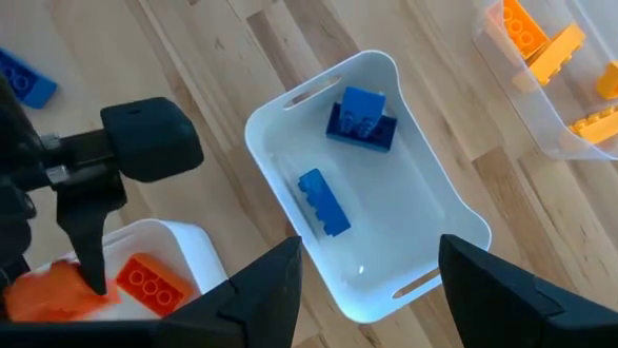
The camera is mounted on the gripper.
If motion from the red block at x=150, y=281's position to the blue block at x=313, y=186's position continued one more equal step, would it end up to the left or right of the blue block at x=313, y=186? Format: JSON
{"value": "right"}
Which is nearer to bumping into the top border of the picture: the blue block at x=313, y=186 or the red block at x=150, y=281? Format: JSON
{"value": "the blue block"}
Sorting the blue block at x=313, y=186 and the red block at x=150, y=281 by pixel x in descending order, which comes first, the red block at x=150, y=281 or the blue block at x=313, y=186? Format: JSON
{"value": "the blue block"}
